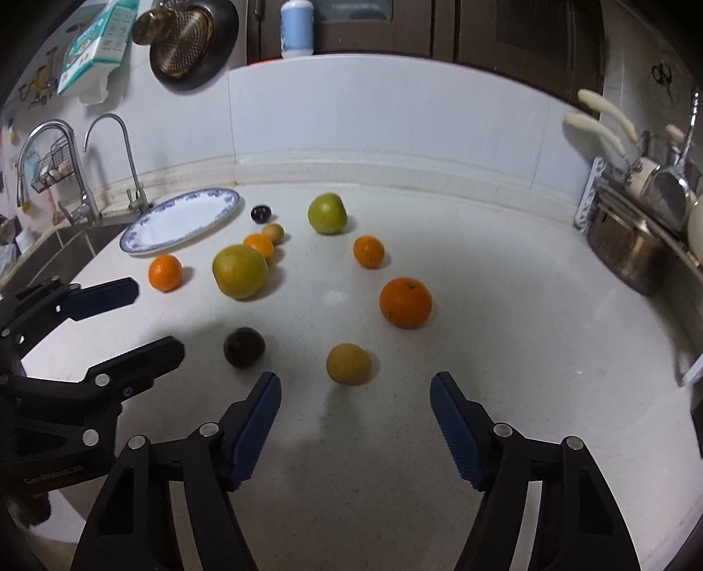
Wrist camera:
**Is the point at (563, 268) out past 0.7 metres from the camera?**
No.

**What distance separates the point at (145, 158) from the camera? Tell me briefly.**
It's about 0.454 metres away.

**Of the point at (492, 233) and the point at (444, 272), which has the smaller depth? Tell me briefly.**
The point at (444, 272) is nearer the lens.

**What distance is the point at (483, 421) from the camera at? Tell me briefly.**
Estimated at 0.076 metres.

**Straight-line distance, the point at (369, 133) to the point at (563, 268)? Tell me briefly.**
That's roughly 0.383 metres.

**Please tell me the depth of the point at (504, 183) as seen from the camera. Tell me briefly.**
Maybe 0.416 metres.

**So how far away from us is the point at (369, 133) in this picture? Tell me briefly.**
Roughly 0.409 metres from the viewpoint.

